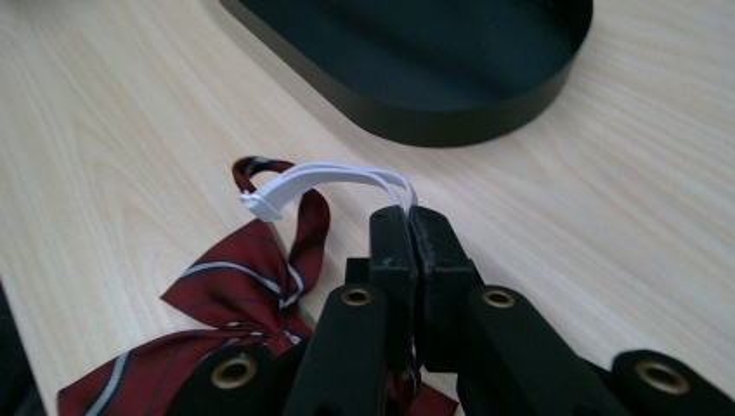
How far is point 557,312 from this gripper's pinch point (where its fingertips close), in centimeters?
8.8

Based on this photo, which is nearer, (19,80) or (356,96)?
(356,96)

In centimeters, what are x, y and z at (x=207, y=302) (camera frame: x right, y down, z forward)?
(-7.1, 4.2, 16.7)

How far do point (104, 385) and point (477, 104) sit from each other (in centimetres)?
22.0

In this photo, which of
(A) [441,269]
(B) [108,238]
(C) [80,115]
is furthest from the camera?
(C) [80,115]

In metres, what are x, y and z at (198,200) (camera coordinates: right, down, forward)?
(-0.091, -0.004, 0.203)

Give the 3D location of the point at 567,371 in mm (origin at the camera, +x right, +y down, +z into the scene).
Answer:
(28, 23, 51)

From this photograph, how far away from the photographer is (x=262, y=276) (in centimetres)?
17.2

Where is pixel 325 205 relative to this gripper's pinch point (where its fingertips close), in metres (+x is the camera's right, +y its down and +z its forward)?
(-0.029, -0.008, 0.067)

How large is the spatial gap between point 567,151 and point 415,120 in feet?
0.257

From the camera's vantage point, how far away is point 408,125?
185 mm

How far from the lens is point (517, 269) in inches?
6.44

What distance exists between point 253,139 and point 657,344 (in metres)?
0.212

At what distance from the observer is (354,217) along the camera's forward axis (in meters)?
0.186

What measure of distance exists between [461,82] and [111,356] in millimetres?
224

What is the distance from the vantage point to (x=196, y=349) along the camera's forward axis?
161mm

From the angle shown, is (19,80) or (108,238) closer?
(108,238)

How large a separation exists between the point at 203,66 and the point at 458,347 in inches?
9.83

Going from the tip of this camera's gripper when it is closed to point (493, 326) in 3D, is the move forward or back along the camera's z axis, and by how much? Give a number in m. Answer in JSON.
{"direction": "back", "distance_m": 0.051}

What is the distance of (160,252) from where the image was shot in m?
0.192

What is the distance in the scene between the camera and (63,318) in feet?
0.599

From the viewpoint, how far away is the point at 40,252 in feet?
0.662

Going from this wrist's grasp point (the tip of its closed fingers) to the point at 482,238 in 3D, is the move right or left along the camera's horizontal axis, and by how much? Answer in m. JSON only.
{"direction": "right", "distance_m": 0.044}

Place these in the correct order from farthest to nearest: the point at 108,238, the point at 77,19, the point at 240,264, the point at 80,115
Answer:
the point at 77,19 > the point at 80,115 > the point at 108,238 > the point at 240,264

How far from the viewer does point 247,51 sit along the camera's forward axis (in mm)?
253

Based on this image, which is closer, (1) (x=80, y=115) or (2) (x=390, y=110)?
(2) (x=390, y=110)
